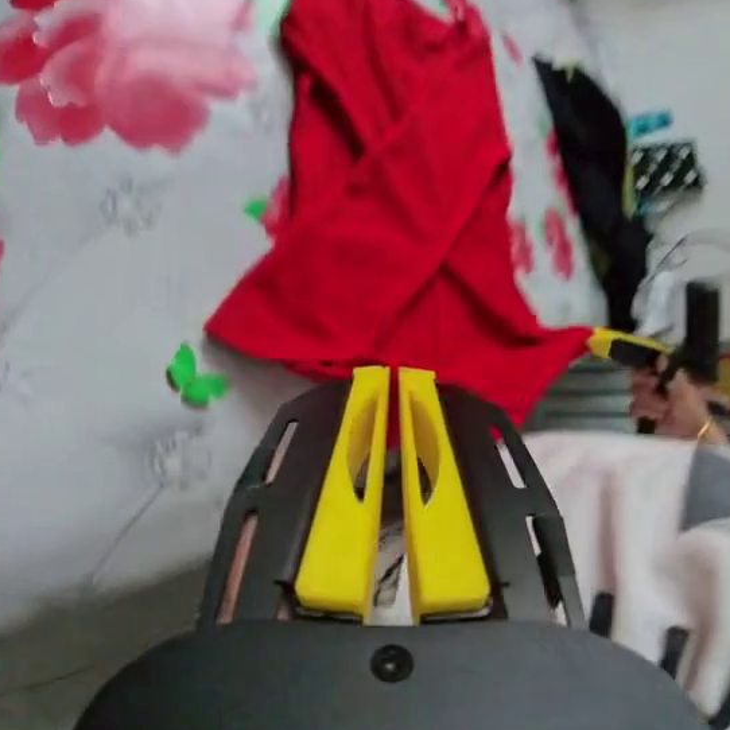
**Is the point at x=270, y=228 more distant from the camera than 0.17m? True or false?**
true

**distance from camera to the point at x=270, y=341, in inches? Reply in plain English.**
The point at x=270, y=341 has a depth from the camera of 11.6in.

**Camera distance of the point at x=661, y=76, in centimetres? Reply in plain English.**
From the lens, the point at x=661, y=76 is about 125.5cm away.

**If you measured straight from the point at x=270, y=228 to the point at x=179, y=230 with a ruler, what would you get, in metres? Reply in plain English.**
The actual distance between the point at x=270, y=228 and the point at x=179, y=230 is close to 0.077m.

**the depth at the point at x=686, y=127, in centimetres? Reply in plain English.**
The distance between the lens and the point at x=686, y=127 is 126.2cm.

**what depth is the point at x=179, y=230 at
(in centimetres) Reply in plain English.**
Measured from the camera, the point at x=179, y=230 is 25.9cm away.

